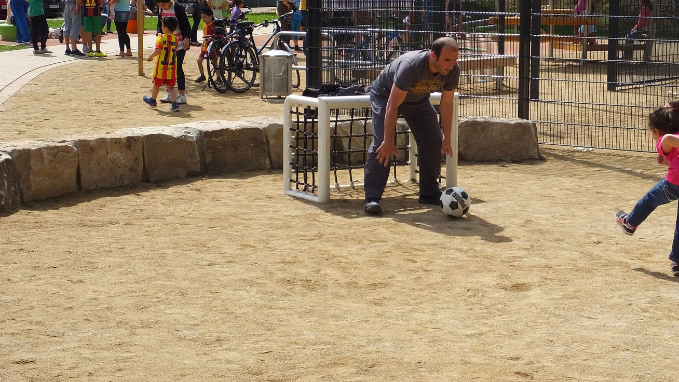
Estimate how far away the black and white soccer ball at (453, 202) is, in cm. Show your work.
Endpoints: (439, 202), (470, 202)
Physical span ≈ 23.4 cm
Span in the image = 470 − 439 = 31 px
Focal length ≈ 950 px
Depth = focal length × physical span ÷ span in the image = 950 × 23.4 ÷ 31 = 717.1 cm
